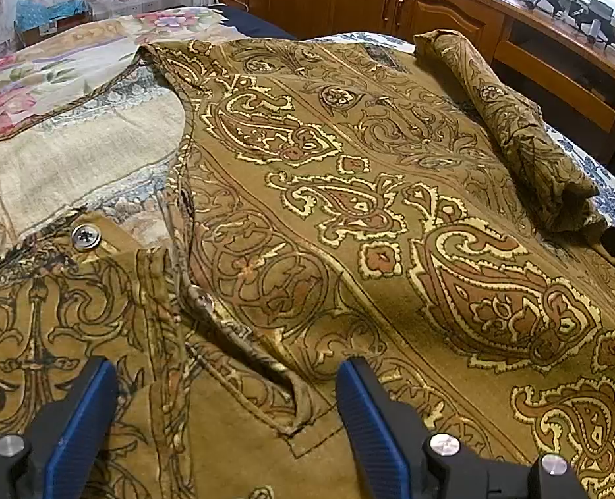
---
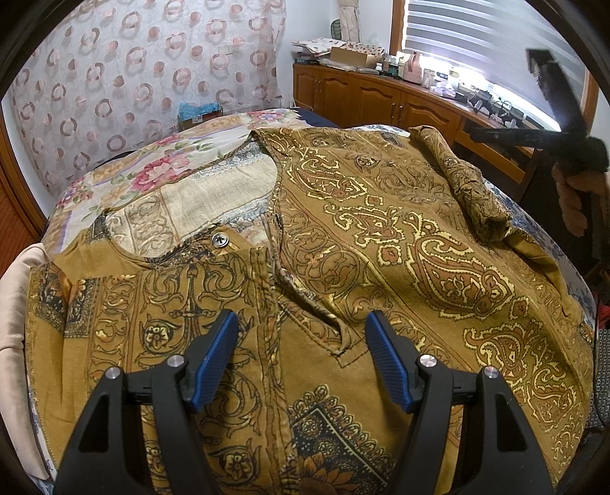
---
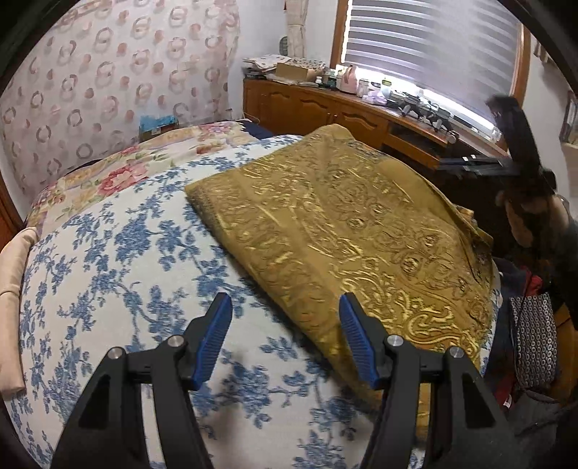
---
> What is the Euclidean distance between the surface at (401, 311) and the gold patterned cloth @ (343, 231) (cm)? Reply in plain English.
About 9.6 centimetres, straight-line.
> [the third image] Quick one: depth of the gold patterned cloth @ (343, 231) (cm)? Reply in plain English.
Roughly 21.2 centimetres from the viewpoint.
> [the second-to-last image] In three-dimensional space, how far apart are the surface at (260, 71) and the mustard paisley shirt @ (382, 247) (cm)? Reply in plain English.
Best guess: 203.0 centimetres.
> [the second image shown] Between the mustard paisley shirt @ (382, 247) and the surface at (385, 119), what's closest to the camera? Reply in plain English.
The closer one is the mustard paisley shirt @ (382, 247).
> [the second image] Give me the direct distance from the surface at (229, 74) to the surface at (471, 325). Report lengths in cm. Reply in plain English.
Straight line: 202.6 centimetres.
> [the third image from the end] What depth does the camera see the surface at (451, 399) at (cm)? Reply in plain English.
That's 12.5 centimetres.
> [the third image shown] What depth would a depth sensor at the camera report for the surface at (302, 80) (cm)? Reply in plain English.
The surface at (302, 80) sits about 137.3 centimetres away.
